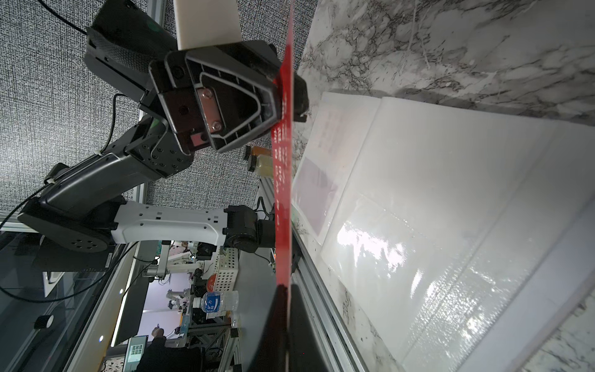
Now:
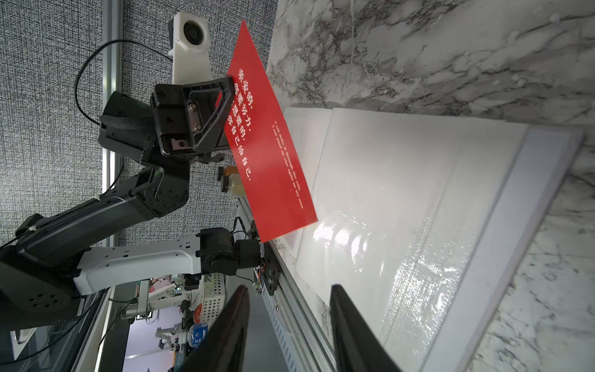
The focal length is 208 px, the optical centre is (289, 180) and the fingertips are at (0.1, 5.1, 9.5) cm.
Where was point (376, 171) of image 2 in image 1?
[428, 168]
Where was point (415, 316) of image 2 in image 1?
[454, 320]
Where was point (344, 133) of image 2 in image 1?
[393, 124]
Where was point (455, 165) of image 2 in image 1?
[529, 172]
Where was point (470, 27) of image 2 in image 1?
[573, 18]
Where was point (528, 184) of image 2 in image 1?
out of view
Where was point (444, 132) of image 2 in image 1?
[518, 134]
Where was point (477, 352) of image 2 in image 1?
[525, 367]
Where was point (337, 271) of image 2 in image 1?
[368, 264]
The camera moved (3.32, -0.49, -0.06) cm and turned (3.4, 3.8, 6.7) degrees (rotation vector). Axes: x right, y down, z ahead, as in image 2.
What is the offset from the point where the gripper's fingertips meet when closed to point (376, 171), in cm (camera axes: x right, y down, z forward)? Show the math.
Match in image 1: (428, 168)
Lens distortion: small
Without the rotation = (428, 168) rotated by (-3.4, -3.8, -6.7) degrees = (407, 166)
Shift in x = 407 - 376 = 31 px
Pixels from centre = 407 - 289 = 118 px
Depth = (focal length × move right - pixels from centre × move ahead) / shift = (208 × 3.32 - 118 × (-0.06)) / 31 = (690.56 - (-7.08)) / 31 = 697.64 / 31 = 22.5 cm
Right of the camera = (x - centre x) × depth / focal length = (376 - 289) × 22.5 / 208 = 9.4 cm
Down from the camera = (y - centre y) × depth / focal length = (171 - 180) × 22.5 / 208 = -1.0 cm
Offset = (right, down, depth) - fingertips = (9.4, -1.0, 22.5) - (0.1, 5.1, 9.5) = (9.3, -6.1, 13.0) cm
Between the fingers? no
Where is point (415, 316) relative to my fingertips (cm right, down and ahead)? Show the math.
Match in image 1: (454, 320)
Lens distortion: small
Without the rotation = (454, 320) rotated by (-3.4, -3.8, -6.7) degrees = (454, 311)
Shift in x = 454 - 415 = 39 px
Pixels from centre = 454 - 289 = 165 px
Depth = (focal length × move right - pixels from centre × move ahead) / shift = (208 × 3.32 - 165 × (-0.06)) / 39 = (690.56 - (-9.9)) / 39 = 700.46 / 39 = 18.0 cm
Right of the camera ≈ 10.9 cm
Down from the camera ≈ 11.0 cm
Offset = (right, down, depth) - fingertips = (10.9, 11.0, 18.0) - (0.1, 5.1, 9.5) = (10.8, 5.9, 8.5) cm
Between the fingers? no
